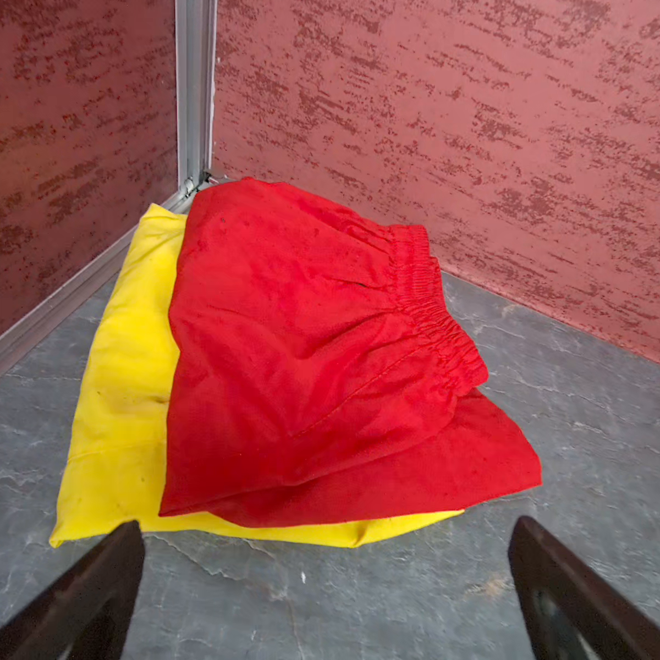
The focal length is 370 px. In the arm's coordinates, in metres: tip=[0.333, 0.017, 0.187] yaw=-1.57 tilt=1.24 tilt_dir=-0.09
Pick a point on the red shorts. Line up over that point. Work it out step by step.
Red shorts: pixel (304, 353)
Going straight down, the gripper lands at: (241, 634)
Offset right in the picture ≈ 0.018 m
Offset up in the picture ≈ 0.155 m
Picture right, in the arm's axes = (cos(yaw), sin(yaw)) = (cos(-1.57), sin(-1.57)) = (0.001, -1.000)
Picture up, in the arm's axes = (-sin(yaw), cos(yaw)) = (1.000, 0.001)
Move = offset right × picture right + offset up × picture up = 0.018 × (0.001, -1.000) + 0.155 × (1.000, 0.001) = (0.155, -0.018) m
New position = tip + move = (0.333, 0.017) + (0.155, -0.018) = (0.488, -0.001) m
Distance to move = √(0.155² + (-0.018)²) = 0.156 m
Already lined up (within 0.02 m)? 0.156 ≥ 0.02, so no
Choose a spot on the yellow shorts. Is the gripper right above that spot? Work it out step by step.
Yellow shorts: pixel (121, 400)
Going straight down, the gripper lands at: (241, 634)
Offset right in the picture ≈ -0.104 m
Offset up in the picture ≈ 0.116 m
Picture right, in the arm's axes = (cos(yaw), sin(yaw)) = (cos(-1.57), sin(-1.57)) = (0.001, -1.000)
Picture up, in the arm's axes = (-sin(yaw), cos(yaw)) = (1.000, 0.001)
Move = offset right × picture right + offset up × picture up = -0.104 × (0.001, -1.000) + 0.116 × (1.000, 0.001) = (0.116, 0.104) m
New position = tip + move = (0.333, 0.017) + (0.116, 0.104) = (0.449, 0.121) m
Distance to move = √(0.116² + 0.104²) = 0.156 m
Lined up (within 0.02 m)? 0.156 ≥ 0.02, so no
